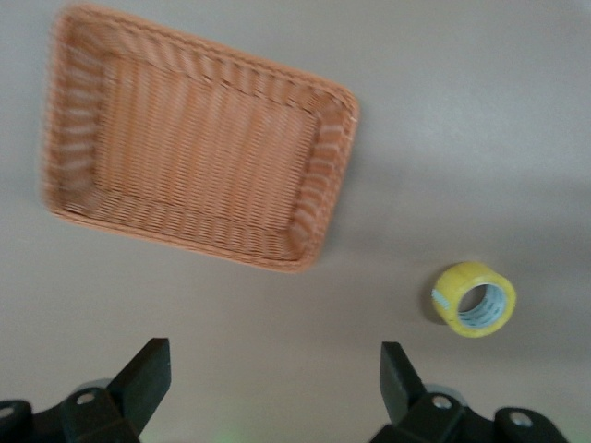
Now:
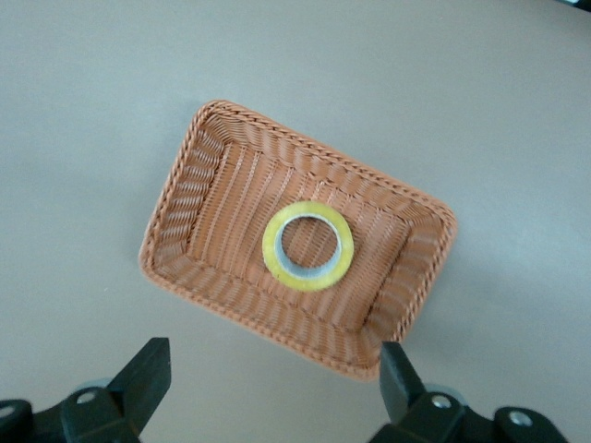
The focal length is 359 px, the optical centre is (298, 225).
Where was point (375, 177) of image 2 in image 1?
[268, 69]
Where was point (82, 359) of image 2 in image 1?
[23, 313]
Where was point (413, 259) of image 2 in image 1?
[323, 150]
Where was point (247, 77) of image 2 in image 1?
out of view
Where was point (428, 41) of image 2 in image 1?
out of view
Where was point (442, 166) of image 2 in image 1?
[341, 49]
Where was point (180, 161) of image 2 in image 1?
[58, 86]
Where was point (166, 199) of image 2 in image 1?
[54, 131]
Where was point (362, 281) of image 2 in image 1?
[282, 181]
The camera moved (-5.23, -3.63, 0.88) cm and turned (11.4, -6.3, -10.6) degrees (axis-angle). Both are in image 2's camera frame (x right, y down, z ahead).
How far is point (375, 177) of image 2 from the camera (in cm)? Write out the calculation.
In image 1: (268, 69)
Lens distortion: small
With the camera's turn undone = (268, 69) rotated by (-11.4, 6.3, 10.6) degrees = (329, 149)
Shift in x = 329 - 375 = -46 px
Pixels from centre = 329 - 298 = 31 px
Depth = (focal length × move right - pixels from centre × move ahead) / shift = (359 × (-5.23) - 31 × 0.88) / (-46) = (-1877.57 - 27.28) / (-46) = -1904.85 / (-46) = 41.4 cm
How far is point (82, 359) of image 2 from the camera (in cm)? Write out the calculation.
In image 1: (23, 313)
Lens distortion: small
With the camera's turn undone = (23, 313) rotated by (-11.4, 6.3, 10.6) degrees = (51, 334)
Shift in x = 51 - 82 = -31 px
Pixels from centre = 51 - 298 = -247 px
Depth = (focal length × move right - pixels from centre × move ahead) / shift = (359 × (-5.23) - (-247) × 0.88) / (-31) = (-1877.57 - (-217.36)) / (-31) = -1660.21 / (-31) = 53.6 cm
